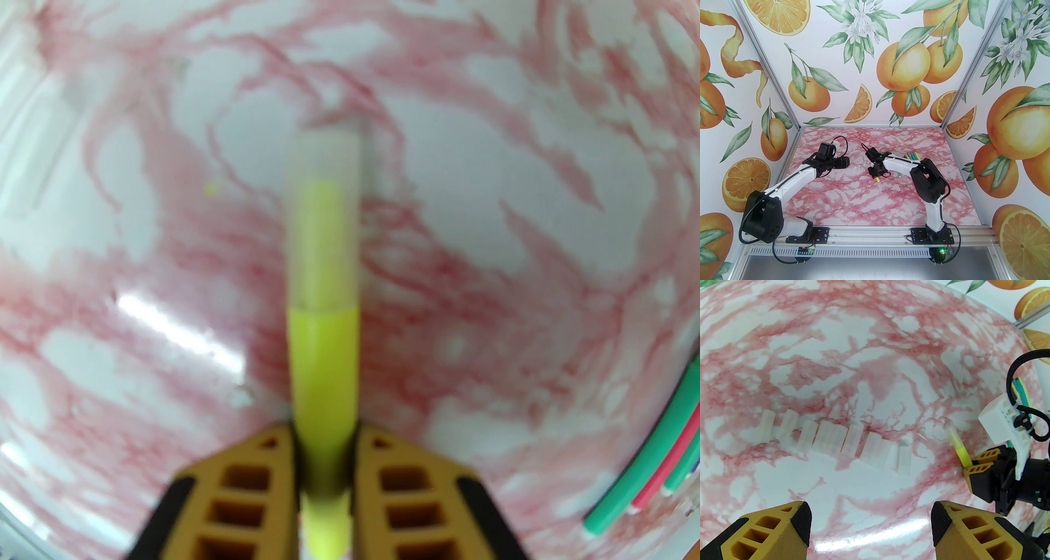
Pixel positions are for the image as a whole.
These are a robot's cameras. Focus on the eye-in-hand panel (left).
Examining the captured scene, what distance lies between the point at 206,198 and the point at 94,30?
0.224 ft

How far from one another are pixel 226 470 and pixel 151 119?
0.08 m

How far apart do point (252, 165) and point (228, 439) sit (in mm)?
77

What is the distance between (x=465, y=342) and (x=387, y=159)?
0.05 meters

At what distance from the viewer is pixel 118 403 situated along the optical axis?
0.315ft

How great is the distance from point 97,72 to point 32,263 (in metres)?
0.06

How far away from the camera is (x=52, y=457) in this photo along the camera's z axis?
0.356ft

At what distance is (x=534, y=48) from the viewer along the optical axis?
0.07 m

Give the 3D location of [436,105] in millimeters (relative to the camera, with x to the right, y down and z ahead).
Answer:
(24, -36, 74)

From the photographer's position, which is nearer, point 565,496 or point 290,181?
point 290,181

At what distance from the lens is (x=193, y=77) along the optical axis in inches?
2.95

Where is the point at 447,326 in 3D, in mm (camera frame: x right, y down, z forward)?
(29, 15, 85)

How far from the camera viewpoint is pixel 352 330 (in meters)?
0.08

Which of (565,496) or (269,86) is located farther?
(565,496)

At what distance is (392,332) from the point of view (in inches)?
3.40

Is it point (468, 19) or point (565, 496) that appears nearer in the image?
point (468, 19)

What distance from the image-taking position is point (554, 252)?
8.0 centimetres

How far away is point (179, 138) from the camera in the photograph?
78mm

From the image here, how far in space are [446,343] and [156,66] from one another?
0.336 ft

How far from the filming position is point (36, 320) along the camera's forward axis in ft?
0.30

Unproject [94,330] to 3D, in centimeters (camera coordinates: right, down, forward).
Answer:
(-6.9, 1.9, 9.1)
